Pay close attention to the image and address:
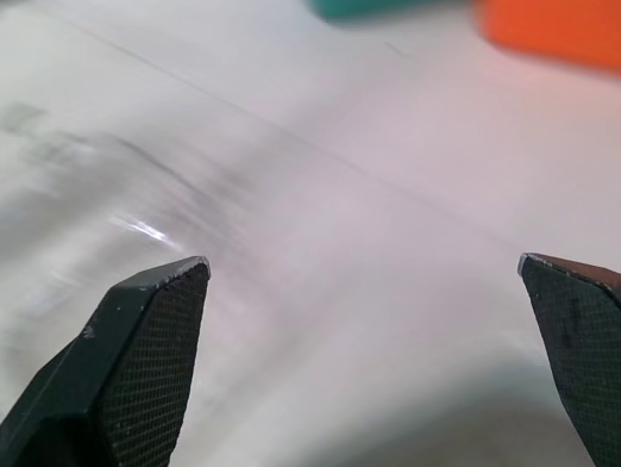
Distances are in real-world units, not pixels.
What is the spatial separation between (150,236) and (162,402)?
296 mm

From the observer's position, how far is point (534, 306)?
0.096m

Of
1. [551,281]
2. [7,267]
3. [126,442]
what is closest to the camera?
[126,442]

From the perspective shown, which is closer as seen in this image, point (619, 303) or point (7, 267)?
point (619, 303)

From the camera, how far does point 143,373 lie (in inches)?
2.65

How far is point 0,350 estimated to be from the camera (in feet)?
1.021

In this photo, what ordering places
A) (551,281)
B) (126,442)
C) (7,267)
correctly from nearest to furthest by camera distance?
(126,442)
(551,281)
(7,267)

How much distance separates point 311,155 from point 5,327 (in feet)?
0.849

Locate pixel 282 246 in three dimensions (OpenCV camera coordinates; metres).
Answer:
(-0.020, 0.009, 0.332)

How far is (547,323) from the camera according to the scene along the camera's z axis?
90mm

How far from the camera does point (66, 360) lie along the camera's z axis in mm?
62

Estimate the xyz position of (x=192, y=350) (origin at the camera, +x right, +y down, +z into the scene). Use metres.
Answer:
(-0.023, 0.023, 0.091)

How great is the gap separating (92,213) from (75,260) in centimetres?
4.7

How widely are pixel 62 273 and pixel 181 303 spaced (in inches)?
12.18

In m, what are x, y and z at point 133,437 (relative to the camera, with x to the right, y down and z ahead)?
(-0.024, 0.028, 0.064)

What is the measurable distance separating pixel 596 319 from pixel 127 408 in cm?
7.2

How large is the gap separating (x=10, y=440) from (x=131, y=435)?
1.4 centimetres

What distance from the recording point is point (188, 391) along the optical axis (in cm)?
8.9

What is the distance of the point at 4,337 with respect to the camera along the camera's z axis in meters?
0.318

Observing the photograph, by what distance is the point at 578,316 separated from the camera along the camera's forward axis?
0.078 metres

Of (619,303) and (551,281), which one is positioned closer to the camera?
(619,303)

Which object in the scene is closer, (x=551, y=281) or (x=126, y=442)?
(x=126, y=442)

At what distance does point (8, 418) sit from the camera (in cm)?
5.8
